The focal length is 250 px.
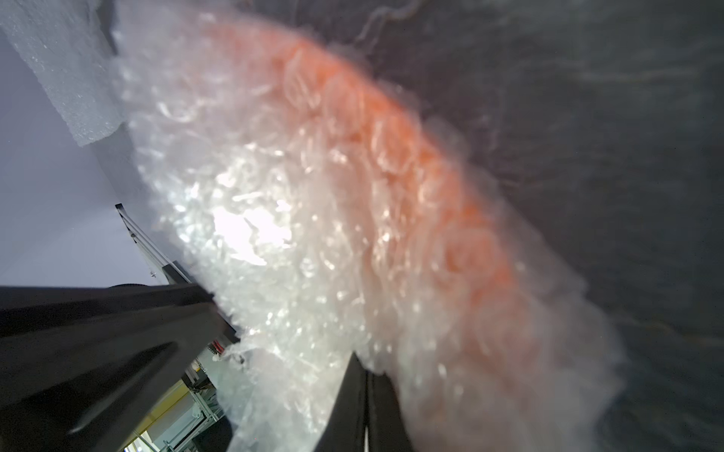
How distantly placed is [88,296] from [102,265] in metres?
0.552

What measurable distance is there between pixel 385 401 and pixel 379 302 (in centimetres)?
2.4

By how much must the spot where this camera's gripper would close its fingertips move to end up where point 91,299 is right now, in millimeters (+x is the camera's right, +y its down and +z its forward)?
(-108, -22, 5)

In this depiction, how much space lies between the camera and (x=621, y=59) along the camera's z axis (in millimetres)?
36

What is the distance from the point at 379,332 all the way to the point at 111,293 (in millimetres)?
115

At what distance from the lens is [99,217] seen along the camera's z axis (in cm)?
44.9

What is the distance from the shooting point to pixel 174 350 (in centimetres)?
10.7

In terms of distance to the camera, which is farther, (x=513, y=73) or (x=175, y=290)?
(x=175, y=290)

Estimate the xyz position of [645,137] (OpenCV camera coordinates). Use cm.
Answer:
(4.2, -1.2, 3.7)

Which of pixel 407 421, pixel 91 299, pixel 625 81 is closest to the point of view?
pixel 625 81

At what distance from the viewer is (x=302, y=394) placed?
11.2cm

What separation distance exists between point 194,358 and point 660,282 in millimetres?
153

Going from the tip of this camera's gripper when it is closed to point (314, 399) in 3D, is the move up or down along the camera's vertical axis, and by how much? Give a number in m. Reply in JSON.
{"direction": "down", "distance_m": 0.019}

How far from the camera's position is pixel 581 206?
0.045 m

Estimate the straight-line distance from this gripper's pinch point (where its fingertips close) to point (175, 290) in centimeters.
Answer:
9.2

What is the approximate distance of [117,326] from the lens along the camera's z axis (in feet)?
0.306

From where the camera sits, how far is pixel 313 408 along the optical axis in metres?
0.109

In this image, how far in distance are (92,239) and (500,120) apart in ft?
2.144

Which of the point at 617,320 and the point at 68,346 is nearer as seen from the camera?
the point at 617,320

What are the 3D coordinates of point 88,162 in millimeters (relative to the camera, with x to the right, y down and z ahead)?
(-436, -90, 406)

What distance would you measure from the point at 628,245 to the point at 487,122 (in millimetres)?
31

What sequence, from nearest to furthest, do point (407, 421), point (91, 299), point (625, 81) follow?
point (625, 81)
point (407, 421)
point (91, 299)

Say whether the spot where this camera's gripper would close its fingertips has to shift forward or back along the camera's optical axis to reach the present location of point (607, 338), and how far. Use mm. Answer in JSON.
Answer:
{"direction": "back", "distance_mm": 44}

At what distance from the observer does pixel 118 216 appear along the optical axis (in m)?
0.474

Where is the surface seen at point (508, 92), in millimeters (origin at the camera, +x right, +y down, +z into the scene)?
(26, -21, 44)

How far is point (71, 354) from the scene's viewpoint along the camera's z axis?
8.5 cm
